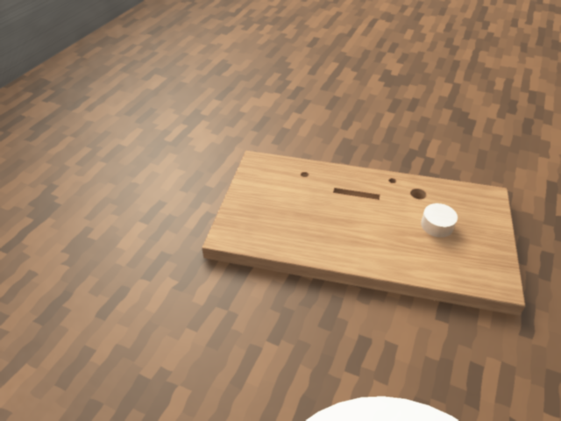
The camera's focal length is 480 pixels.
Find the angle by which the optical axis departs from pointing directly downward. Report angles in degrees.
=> 45
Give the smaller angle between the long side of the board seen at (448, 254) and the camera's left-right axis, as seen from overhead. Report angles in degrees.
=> 13
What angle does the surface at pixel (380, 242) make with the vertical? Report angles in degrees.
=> 90
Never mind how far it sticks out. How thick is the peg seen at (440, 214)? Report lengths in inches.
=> 1
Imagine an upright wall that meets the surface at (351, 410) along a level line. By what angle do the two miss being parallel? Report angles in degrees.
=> 90
